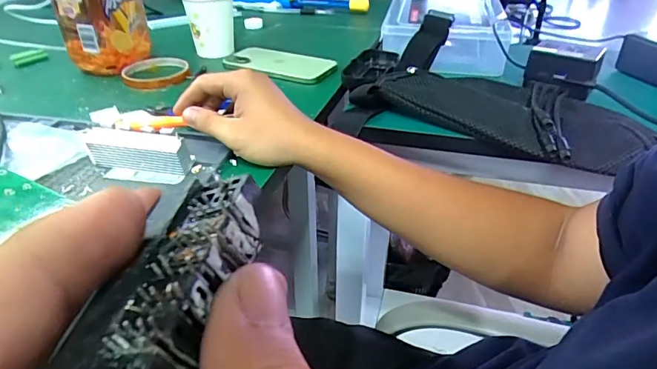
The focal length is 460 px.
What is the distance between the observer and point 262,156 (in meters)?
0.392

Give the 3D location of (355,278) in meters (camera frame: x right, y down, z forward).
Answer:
(0.039, 0.136, 0.672)

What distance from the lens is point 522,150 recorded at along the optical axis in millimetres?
455

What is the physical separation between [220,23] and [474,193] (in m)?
0.429

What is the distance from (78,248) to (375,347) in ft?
1.395

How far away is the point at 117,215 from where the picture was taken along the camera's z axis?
0.084m

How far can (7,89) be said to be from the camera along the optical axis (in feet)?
1.875

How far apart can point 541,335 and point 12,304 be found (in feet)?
1.602

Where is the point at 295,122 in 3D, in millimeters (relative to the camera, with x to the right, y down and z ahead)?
(-28, -52, 390)

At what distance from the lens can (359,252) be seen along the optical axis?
25.27 inches

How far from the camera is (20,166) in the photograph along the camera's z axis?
0.422 meters

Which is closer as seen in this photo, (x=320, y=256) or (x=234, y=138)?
(x=234, y=138)

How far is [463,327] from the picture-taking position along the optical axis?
478 millimetres

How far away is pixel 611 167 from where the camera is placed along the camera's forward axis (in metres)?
0.422

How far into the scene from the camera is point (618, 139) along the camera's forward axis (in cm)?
43.0

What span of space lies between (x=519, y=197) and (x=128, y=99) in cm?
44.0

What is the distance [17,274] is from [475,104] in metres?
0.492

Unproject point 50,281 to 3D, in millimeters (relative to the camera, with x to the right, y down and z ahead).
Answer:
(-43, 15, 72)

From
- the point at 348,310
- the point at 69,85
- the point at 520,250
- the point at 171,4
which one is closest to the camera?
the point at 520,250

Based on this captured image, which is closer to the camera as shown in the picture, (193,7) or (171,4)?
(193,7)

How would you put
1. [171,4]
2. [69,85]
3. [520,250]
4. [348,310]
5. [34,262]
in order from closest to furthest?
1. [34,262]
2. [520,250]
3. [69,85]
4. [348,310]
5. [171,4]

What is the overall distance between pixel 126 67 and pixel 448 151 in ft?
1.375

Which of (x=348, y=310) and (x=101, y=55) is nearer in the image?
(x=101, y=55)
